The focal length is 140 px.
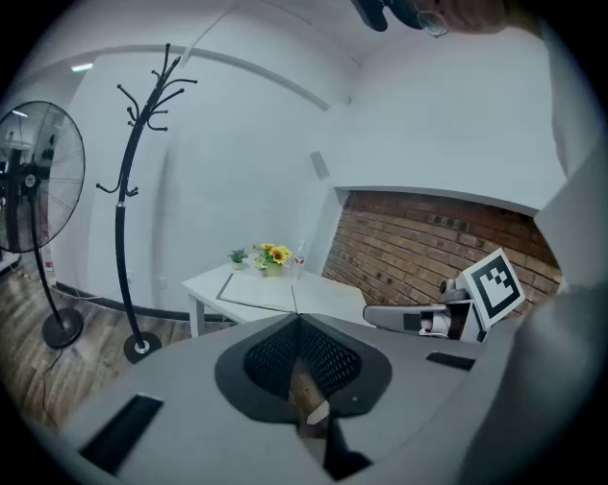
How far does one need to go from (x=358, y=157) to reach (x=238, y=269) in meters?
1.08

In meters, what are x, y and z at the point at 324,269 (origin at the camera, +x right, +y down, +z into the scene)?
(0.186, 0.244, 1.288)

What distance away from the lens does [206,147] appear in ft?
2.49

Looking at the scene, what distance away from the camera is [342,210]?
1.23 m

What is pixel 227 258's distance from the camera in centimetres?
102.7

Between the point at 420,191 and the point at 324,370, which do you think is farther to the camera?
the point at 420,191

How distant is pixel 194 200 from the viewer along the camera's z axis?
2.696 ft

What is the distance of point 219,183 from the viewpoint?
2.868 ft

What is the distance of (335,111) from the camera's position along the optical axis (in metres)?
1.08

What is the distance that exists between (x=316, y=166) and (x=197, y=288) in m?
1.19

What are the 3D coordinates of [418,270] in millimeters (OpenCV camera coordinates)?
(609, 149, 648)

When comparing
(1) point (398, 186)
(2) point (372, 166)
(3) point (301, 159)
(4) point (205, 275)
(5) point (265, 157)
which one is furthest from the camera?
(3) point (301, 159)

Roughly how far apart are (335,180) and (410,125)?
65.4cm

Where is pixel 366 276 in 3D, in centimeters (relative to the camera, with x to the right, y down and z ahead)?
(41.9, 22.8, 92.7)

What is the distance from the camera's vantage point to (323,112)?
1.05 metres

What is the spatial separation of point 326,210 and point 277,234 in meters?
0.45

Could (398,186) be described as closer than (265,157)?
Yes

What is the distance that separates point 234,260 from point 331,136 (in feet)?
4.34

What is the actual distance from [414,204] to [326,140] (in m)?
0.93

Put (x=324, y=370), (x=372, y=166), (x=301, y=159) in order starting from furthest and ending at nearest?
(x=301, y=159)
(x=372, y=166)
(x=324, y=370)

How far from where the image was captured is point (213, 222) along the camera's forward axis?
0.92 metres

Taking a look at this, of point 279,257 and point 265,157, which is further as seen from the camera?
point 265,157

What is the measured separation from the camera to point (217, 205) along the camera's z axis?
90.6 centimetres
